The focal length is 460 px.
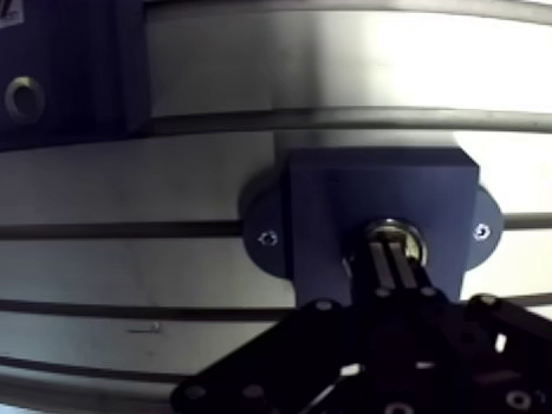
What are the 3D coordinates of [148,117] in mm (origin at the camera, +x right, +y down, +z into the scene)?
(-53, -37, 181)

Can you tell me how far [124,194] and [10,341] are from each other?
0.15 metres

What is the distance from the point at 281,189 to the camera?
0.19 meters

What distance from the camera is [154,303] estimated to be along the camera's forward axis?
9.02 inches

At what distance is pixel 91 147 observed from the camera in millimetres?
196

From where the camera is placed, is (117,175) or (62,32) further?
(117,175)

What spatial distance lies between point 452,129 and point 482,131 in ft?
0.05

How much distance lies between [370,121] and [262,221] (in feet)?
0.21

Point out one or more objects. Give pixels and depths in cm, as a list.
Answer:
- blue housing (337,204): 17.4 cm
- bearing (396,226): 17.4 cm
- washer (23,98): 17.7 cm
- rounded mounting ear (266,237): 20.1 cm

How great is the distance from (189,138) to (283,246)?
62 millimetres

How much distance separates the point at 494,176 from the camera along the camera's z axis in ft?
0.62

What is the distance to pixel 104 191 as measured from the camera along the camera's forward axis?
0.20 m

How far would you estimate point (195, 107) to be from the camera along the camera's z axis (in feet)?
0.61

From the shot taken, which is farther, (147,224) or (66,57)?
(147,224)

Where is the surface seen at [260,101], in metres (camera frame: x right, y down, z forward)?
(-0.006, -0.043, 0.183)

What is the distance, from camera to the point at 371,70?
17.5 centimetres

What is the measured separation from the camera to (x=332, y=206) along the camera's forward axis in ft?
0.57

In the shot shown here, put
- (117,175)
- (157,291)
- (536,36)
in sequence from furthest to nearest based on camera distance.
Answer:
(157,291) > (117,175) > (536,36)
